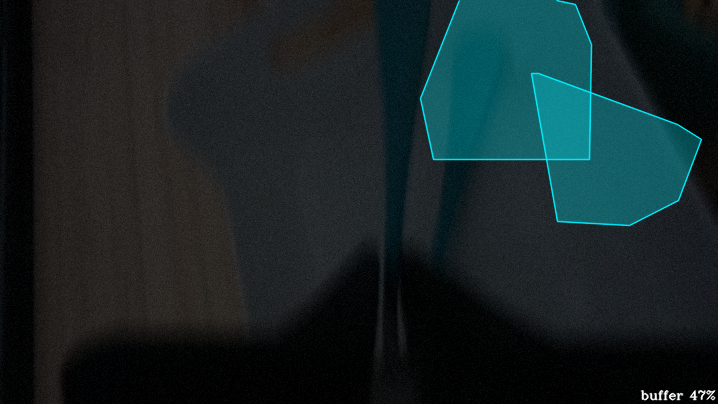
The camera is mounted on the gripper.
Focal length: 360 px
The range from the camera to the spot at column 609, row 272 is 0.136 m.
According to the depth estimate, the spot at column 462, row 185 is 0.158 m from the camera.
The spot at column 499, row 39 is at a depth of 0.158 m.
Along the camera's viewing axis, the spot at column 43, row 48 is 0.348 m out.
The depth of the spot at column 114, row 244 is 0.253 m.
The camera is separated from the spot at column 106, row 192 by 0.270 m.
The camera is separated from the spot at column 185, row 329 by 0.214 m.
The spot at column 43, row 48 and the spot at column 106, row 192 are 0.199 m apart.
